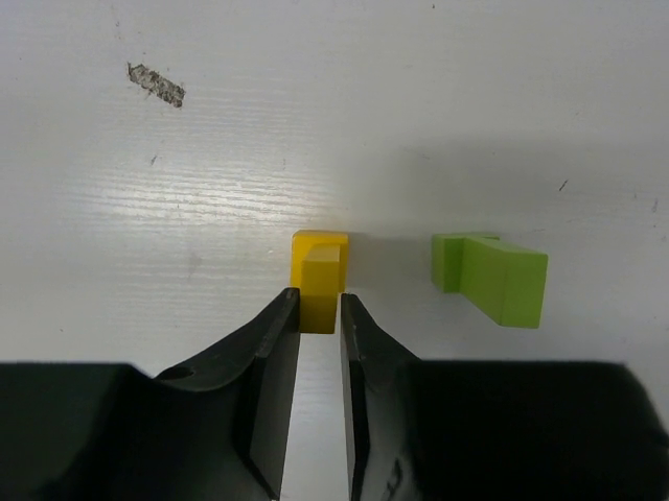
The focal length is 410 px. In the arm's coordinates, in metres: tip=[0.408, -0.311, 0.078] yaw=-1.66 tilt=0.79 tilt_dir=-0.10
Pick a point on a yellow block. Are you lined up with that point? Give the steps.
Yellow block: pixel (328, 276)
Where the gripper would land if it went straight down: (317, 300)
Offset right in the picture ≈ 0.004 m
Offset up in the picture ≈ 0.011 m
Picture right, in the arm's axes = (cos(yaw), sin(yaw)) = (cos(-1.66), sin(-1.66)) = (-0.089, -0.996)
Picture up, in the arm's axes = (-sin(yaw), cos(yaw)) = (0.996, -0.089)
Move = offset right × picture right + offset up × picture up = 0.004 × (-0.089, -0.996) + 0.011 × (0.996, -0.089) = (0.011, -0.005) m
Target = tip + move = (0.408, -0.311) + (0.011, -0.005) = (0.419, -0.316) m
Length of the move = √(0.011² + (-0.005)²) = 0.012 m
Lined up (within 0.02 m)? 0.012 < 0.02, so yes
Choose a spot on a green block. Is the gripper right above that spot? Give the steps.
Green block: pixel (446, 245)
Where the gripper would land if it went straight down: (317, 300)
Offset right in the picture ≈ 0.056 m
Offset up in the picture ≈ 0.017 m
Picture right, in the arm's axes = (cos(yaw), sin(yaw)) = (cos(-1.66), sin(-1.66)) = (-0.089, -0.996)
Picture up, in the arm's axes = (-sin(yaw), cos(yaw)) = (0.996, -0.089)
Move = offset right × picture right + offset up × picture up = 0.056 × (-0.089, -0.996) + 0.017 × (0.996, -0.089) = (0.012, -0.057) m
Target = tip + move = (0.408, -0.311) + (0.012, -0.057) = (0.420, -0.368) m
Length of the move = √(0.012² + (-0.057)²) = 0.058 m
Lined up (within 0.02 m)? 0.058 ≥ 0.02, so no
